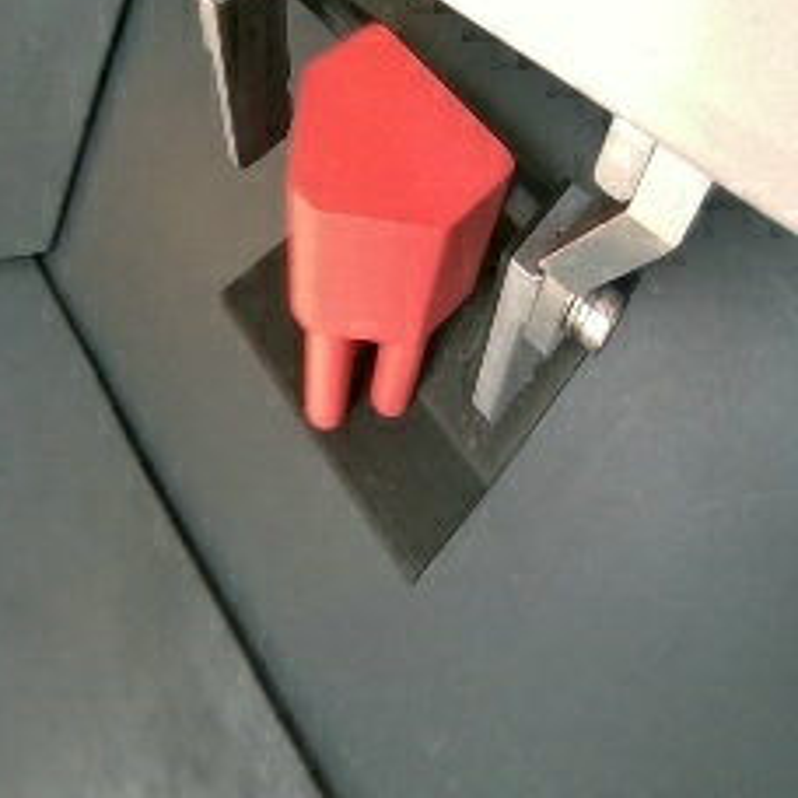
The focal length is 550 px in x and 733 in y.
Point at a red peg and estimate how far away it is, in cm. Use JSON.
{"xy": [397, 190], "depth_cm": 12.9}
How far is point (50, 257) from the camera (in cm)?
37.0
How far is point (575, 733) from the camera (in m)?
0.205
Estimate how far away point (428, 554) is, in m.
0.198
